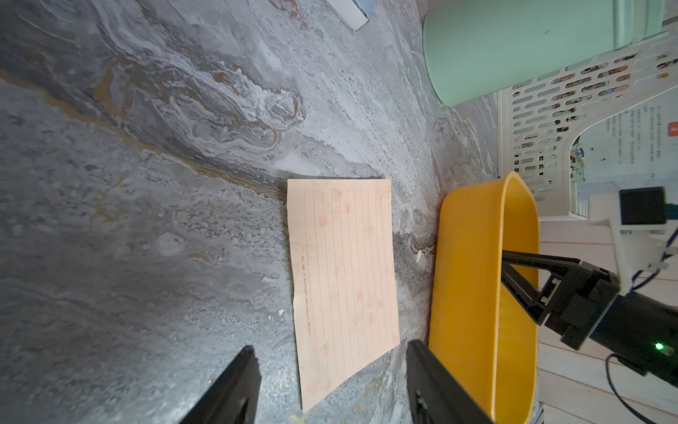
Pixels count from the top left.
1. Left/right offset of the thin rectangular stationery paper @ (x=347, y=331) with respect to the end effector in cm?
1.0 right
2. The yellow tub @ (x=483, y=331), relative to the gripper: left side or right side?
right
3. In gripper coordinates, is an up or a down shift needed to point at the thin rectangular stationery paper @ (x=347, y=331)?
down
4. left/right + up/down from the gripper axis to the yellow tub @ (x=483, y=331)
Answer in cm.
13.1 right, then 8.7 down
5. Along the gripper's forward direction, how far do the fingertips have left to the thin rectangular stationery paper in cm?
5.6
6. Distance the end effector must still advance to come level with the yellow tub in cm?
7.8
